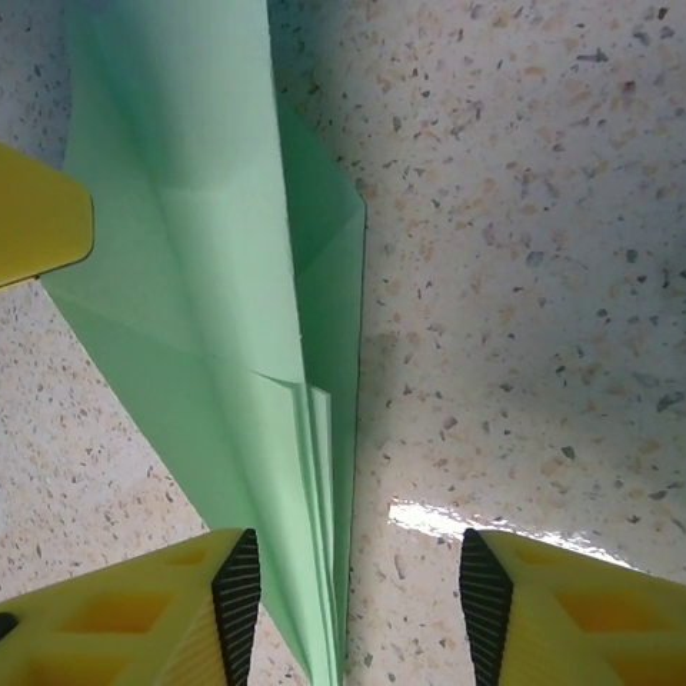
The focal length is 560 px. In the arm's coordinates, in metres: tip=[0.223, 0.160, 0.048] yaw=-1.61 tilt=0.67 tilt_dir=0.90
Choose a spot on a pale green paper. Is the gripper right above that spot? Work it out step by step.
Pale green paper: at (189, 307)
Where the gripper would land: (458, 486)
Gap right in the picture: about -0.084 m
Gap up in the picture: about 0.041 m
Picture right, in the arm's axes = (cos(yaw), sin(yaw)) = (cos(-1.61), sin(-1.61)) = (-0.039, -0.999)
Picture up, in the arm's axes = (-sin(yaw), cos(yaw)) = (0.999, -0.039)
Move = gap right * picture right + gap up * picture up = -0.084 * (-0.039, -0.999) + 0.041 * (0.999, -0.039) = (0.044, 0.082) m
Target = tip + move = (0.223, 0.160) + (0.044, 0.082) = (0.267, 0.242) m
Distance to move = sqrt(0.044^2 + 0.082^2) = 0.093 m
Lined up (within 0.02 m)? 0.093 >= 0.02, so no
